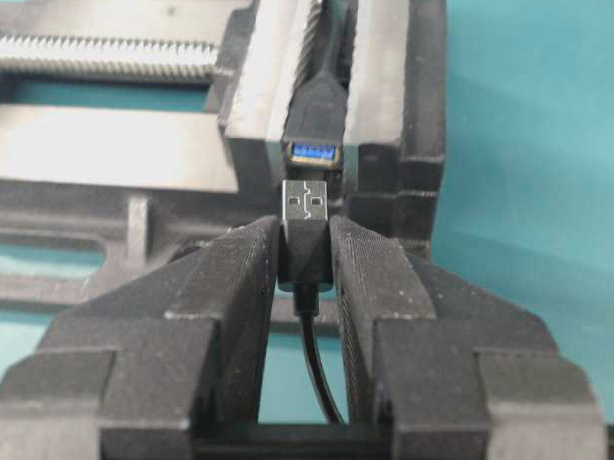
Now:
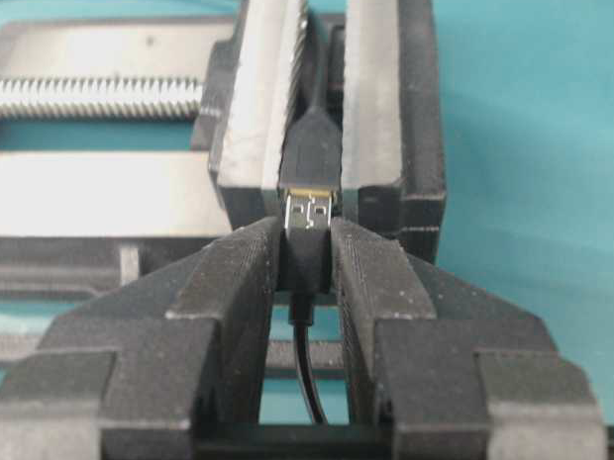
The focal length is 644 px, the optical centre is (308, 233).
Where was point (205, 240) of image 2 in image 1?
[211, 194]
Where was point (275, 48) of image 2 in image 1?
[290, 16]
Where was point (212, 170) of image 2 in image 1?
[221, 124]
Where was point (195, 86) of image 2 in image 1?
[211, 50]
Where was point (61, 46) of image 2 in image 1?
[86, 11]
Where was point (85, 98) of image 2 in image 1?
[105, 56]
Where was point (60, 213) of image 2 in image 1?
[74, 161]
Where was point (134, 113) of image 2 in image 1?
[151, 73]
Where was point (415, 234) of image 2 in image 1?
[413, 199]
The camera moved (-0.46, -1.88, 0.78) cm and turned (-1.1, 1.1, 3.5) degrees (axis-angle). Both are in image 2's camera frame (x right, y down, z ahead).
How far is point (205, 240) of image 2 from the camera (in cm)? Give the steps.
In image 1: (211, 194)
Lens distortion: small
Without the rotation = (211, 194) rotated by (1.1, -1.1, -3.5) degrees = (196, 188)
Disparity in y = 188 - 240 = -52 px
Pixels from centre = 188 - 233 = -45 px
Depth = (focal length * move down - pixels from centre * move ahead) / disparity = (644 * (-1.88) - (-45) * 0.78) / (-52) = (-1210.72 - (-35.1)) / (-52) = -1175.62 / (-52) = 22.6 cm
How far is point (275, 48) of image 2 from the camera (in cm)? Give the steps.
In image 1: (290, 16)
Lens distortion: small
Without the rotation = (290, 16) rotated by (1.1, -1.1, -3.5) degrees = (264, 4)
Disparity in y = 4 - 48 = -44 px
Pixels from centre = 4 - 233 = -229 px
Depth = (focal length * move down - pixels from centre * move ahead) / disparity = (644 * (-1.88) - (-229) * 0.78) / (-44) = (-1210.72 - (-178.62)) / (-44) = -1032.1 / (-44) = 23.5 cm
